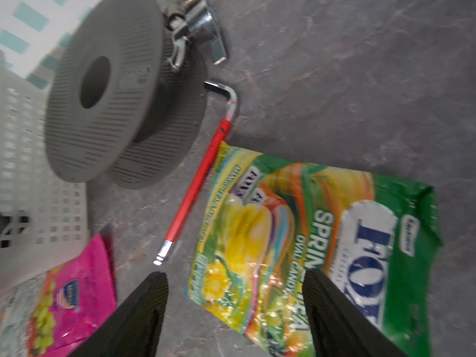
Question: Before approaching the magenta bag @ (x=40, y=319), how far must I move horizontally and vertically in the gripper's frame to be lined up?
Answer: 23.8 cm to the left, then 16.8 cm down

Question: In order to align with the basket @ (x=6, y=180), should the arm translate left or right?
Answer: left

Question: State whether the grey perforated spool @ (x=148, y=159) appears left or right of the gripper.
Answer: left

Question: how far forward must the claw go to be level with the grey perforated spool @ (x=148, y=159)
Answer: 16.5 cm

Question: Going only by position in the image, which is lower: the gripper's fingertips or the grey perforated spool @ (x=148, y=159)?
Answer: the gripper's fingertips

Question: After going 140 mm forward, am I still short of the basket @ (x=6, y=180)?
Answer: nope

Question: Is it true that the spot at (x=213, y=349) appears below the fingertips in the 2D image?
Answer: yep

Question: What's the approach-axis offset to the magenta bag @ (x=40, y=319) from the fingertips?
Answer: 7.8 cm

